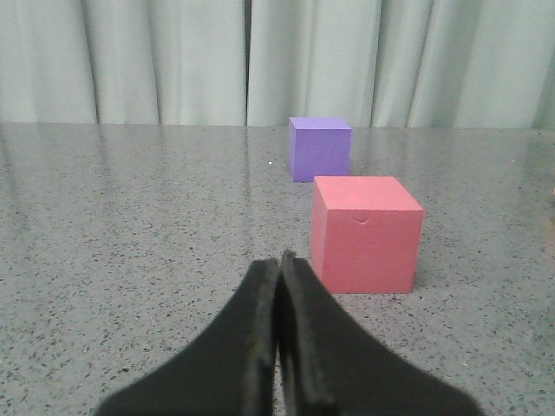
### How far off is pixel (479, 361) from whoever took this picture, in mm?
224

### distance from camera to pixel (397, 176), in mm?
497

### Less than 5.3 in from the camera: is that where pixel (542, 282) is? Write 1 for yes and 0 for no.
0

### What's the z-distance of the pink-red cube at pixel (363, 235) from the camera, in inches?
10.3

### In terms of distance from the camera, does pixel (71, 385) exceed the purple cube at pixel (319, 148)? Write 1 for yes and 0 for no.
0

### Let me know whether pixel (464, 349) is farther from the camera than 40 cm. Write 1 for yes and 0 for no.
0

